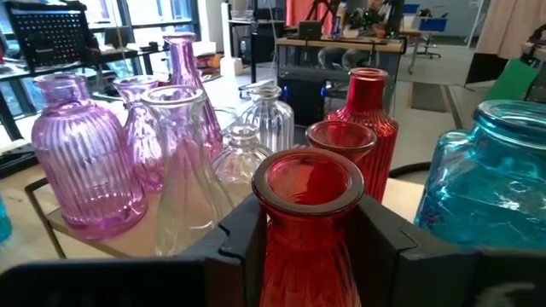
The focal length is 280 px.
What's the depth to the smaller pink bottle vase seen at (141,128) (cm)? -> 26.0
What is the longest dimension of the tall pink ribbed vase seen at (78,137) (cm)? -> 13.3
